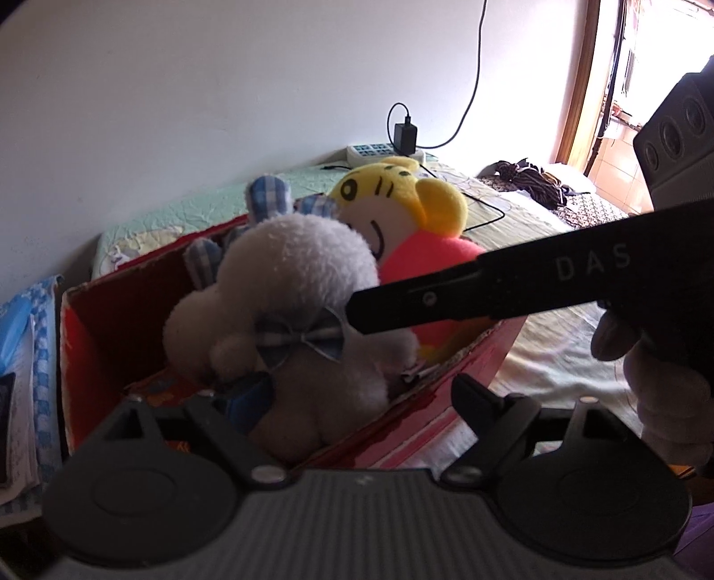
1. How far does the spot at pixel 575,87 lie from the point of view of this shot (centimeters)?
104 cm
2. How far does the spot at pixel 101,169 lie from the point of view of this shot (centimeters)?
41 cm
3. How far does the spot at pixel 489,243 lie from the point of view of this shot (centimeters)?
49 cm
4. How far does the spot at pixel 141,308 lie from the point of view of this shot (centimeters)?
21 cm
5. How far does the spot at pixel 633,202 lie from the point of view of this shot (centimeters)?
197 cm
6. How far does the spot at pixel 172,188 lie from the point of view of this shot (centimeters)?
52 cm
